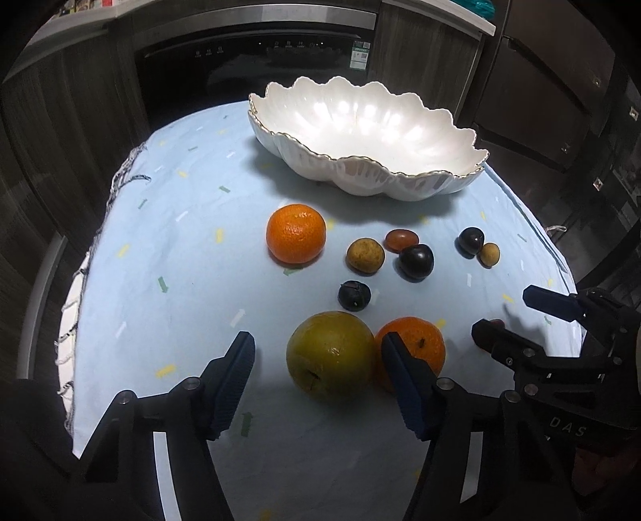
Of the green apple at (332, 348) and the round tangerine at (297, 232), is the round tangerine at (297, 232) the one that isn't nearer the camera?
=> yes
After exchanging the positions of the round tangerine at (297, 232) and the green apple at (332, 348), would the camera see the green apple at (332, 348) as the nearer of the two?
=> no
